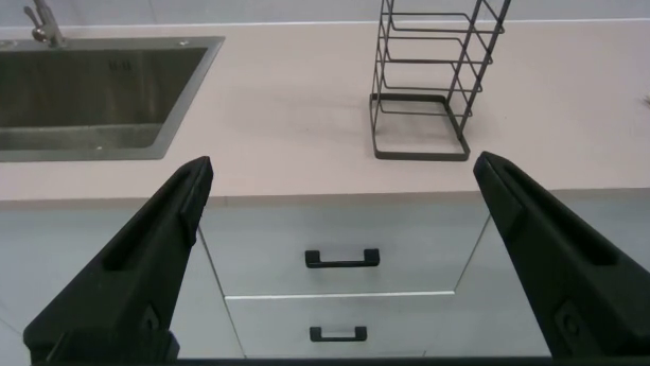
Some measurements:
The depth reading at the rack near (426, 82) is 0.546 meters.
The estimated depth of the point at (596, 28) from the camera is 0.766 meters.
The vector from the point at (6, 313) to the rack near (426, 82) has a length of 0.738 meters.
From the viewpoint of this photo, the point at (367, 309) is 0.533 meters away.
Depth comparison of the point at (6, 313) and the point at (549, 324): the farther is the point at (6, 313).
